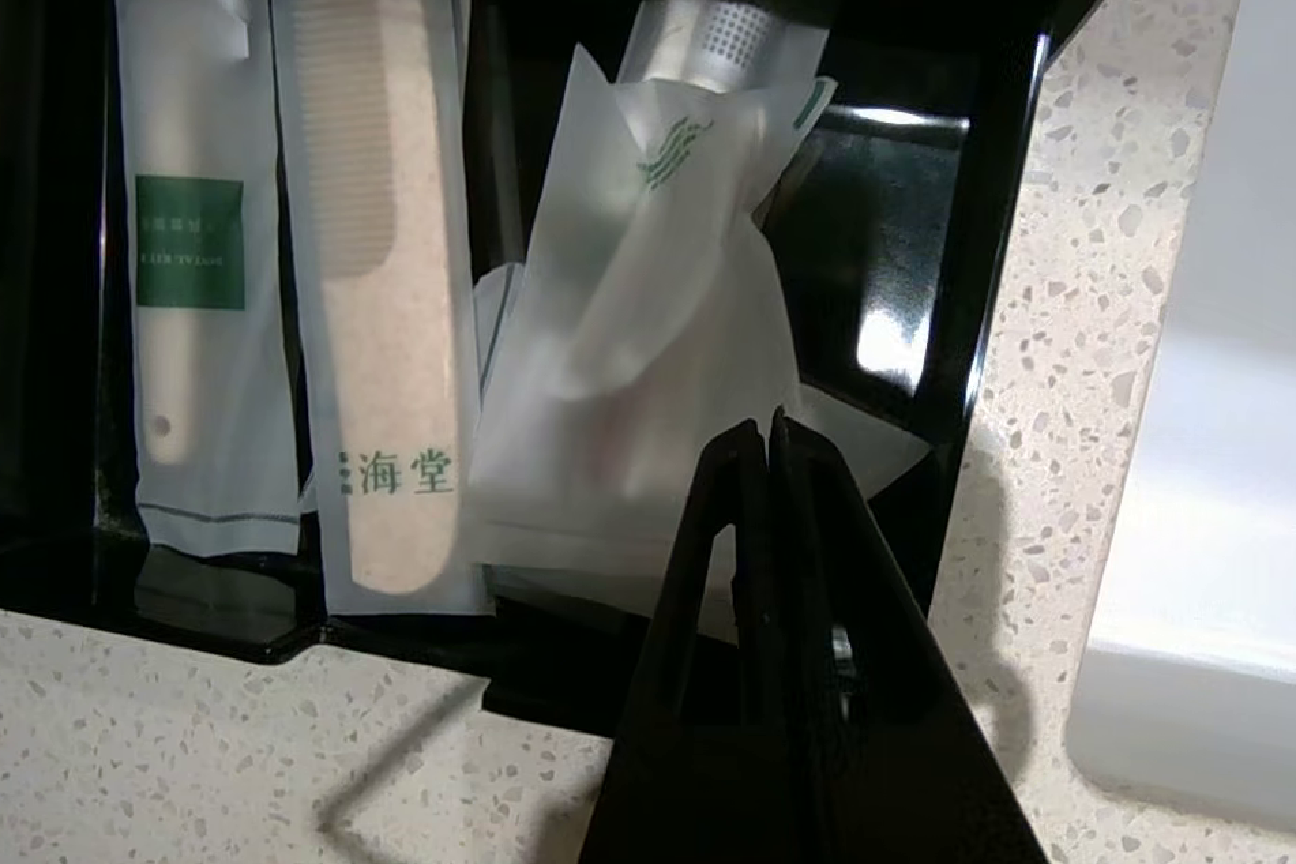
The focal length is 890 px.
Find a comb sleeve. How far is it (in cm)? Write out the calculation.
Position in the image: (387, 335)
Endpoints: (300, 307), (472, 301)
Span in pixels = √((472 − 300)² + (307 − 301)²) = 172 px
True span ≈ 3.7 cm
Distance from the camera = focal length × true span ÷ span in pixels = 890 × 3.7 ÷ 172 = 19.1 cm
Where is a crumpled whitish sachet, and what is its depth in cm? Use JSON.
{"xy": [639, 376], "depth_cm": 16.2}
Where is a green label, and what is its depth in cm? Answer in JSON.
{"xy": [190, 267], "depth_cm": 19.6}
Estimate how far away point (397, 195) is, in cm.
17.8
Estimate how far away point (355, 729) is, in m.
0.229
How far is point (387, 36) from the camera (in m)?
0.174
